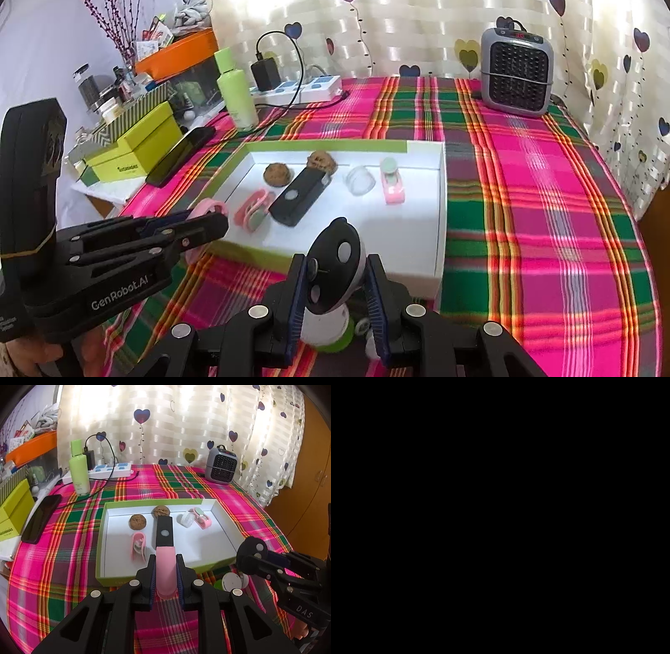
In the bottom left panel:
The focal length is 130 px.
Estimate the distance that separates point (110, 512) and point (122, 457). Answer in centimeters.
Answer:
34.5
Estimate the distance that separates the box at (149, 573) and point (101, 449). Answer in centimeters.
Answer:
55.4
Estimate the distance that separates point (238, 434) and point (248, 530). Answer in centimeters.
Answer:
51.7
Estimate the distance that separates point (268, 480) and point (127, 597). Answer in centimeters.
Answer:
100.6
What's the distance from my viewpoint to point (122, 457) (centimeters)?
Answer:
45.4
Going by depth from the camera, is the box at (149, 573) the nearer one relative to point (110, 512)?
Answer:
Yes.
